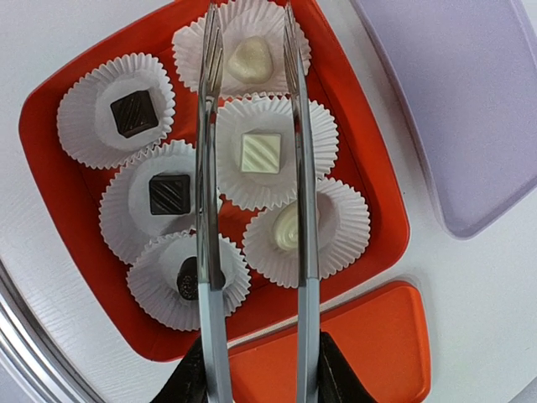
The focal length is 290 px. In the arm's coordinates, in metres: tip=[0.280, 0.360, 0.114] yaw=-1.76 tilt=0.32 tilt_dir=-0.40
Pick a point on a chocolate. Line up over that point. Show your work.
Chocolate: pixel (132, 111)
Spot straight below the gripper: (250, 264)
Gap right in the image ≈ -0.074 m
Gap up in the image ≈ 0.099 m
Image right, in the arm's axes = (cos(yaw), sin(yaw)) = (cos(-1.76), sin(-1.76)) = (-0.188, -0.982)
Image up, in the arm's axes = (-sin(yaw), cos(yaw)) = (0.982, -0.188)
Move = gap right × image right + gap up × image up = -0.074 × (-0.188, -0.982) + 0.099 × (0.982, -0.188) = (0.111, 0.054) m
Goal = tip + move = (0.280, 0.360) + (0.111, 0.054) = (0.391, 0.414) m
Length of the move = √(0.111² + 0.054²) = 0.123 m
Lined up already (within 0.02 m)? 0.123 ≥ 0.02, so no
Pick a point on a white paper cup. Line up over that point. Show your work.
White paper cup: pixel (247, 18)
Spot straight below the gripper: (250, 264)
Gap right in the image ≈ 0.000 m
Gap up in the image ≈ 0.161 m
Image right, in the arm's axes = (cos(yaw), sin(yaw)) = (cos(-1.76), sin(-1.76)) = (-0.188, -0.982)
Image up, in the arm's axes = (-sin(yaw), cos(yaw)) = (0.982, -0.188)
Move = gap right × image right + gap up × image up = 0.000 × (-0.188, -0.982) + 0.161 × (0.982, -0.188) = (0.158, -0.030) m
Goal = tip + move = (0.280, 0.360) + (0.158, -0.030) = (0.438, 0.330) m
Length of the move = √(0.158² + (-0.030)²) = 0.161 m
Lined up already (within 0.02 m)? 0.161 ≥ 0.02, so no
